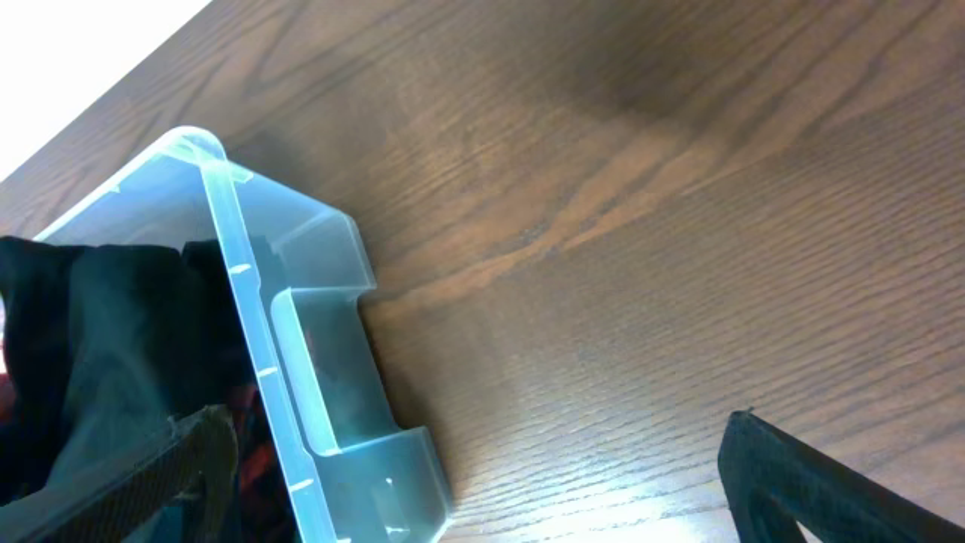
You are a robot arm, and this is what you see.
the container located at column 183, row 196 L/R of the fingertips: left
the container located at column 183, row 196 offset from the jaw tips along pointing direction (millimetres): 200
